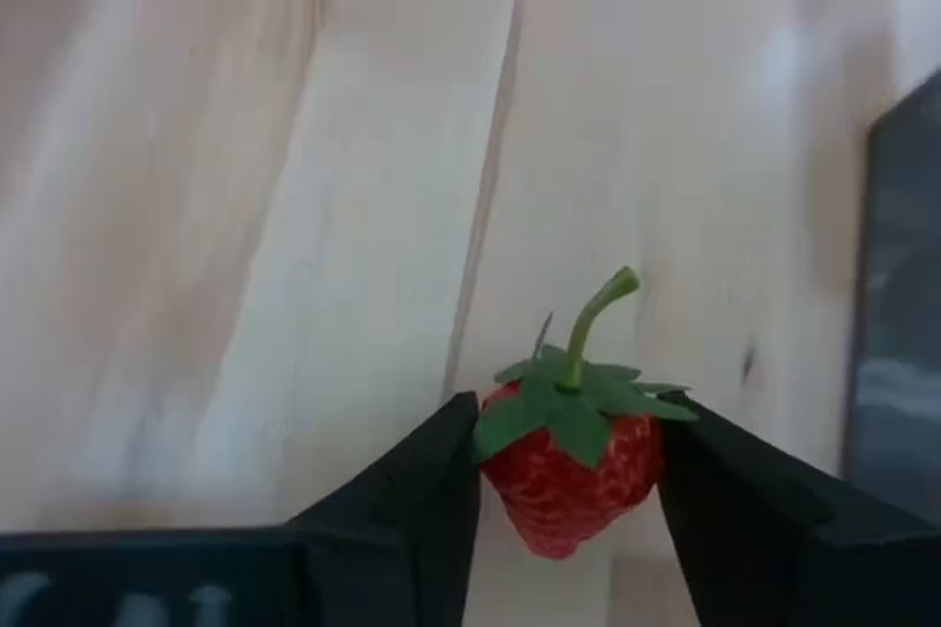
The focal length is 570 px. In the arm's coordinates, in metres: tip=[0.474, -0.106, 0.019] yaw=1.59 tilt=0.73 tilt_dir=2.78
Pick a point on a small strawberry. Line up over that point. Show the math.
Small strawberry: at (567, 438)
Spot straight below the gripper: (565, 417)
Error right in the picture ~ -0.007 m
Error up in the picture ~ -0.006 m
Picture right, in the arm's axes = (cos(yaw), sin(yaw)) = (cos(1.59), sin(1.59)) = (-0.019, 1.000)
Picture up, in the arm's axes = (-sin(yaw), cos(yaw)) = (-1.000, -0.019)
Move = error right * picture right + error up * picture up = -0.007 * (-0.019, 1.000) + (-0.006) * (-1.000, -0.019) = (0.006, -0.007) m
Target = tip + move = (0.474, -0.106) + (0.006, -0.007) = (0.480, -0.113) m
Distance to move = sqrt(0.006**2 + (-0.007)**2) = 0.009 m
Lined up already (within 0.02 m)? 0.009 < 0.02, so yes
